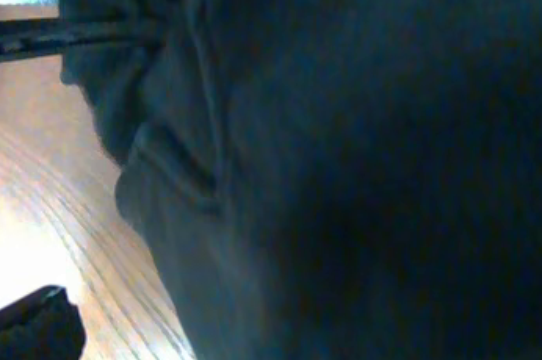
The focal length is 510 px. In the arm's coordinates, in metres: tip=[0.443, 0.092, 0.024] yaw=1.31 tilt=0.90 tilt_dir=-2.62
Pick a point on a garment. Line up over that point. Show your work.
Garment: pixel (458, 130)
Spot straight below the gripper: (397, 294)
Offset right in the picture: about 0.017 m
Offset up in the picture: about 0.036 m
Picture right, in the arm's axes = (cos(yaw), sin(yaw)) = (cos(1.31), sin(1.31)) = (0.258, 0.966)
Picture up, in the arm's axes = (-sin(yaw), cos(yaw)) = (-0.966, 0.258)
Move = offset right * picture right + offset up * picture up = 0.017 * (0.258, 0.966) + 0.036 * (-0.966, 0.258) = (-0.030, 0.026) m
Goal = tip + move = (0.443, 0.092) + (-0.030, 0.026) = (0.413, 0.118) m
Distance to move = sqrt((-0.030)^2 + 0.026^2) = 0.040 m
Lined up already (within 0.02 m)? 0.040 >= 0.02, so no
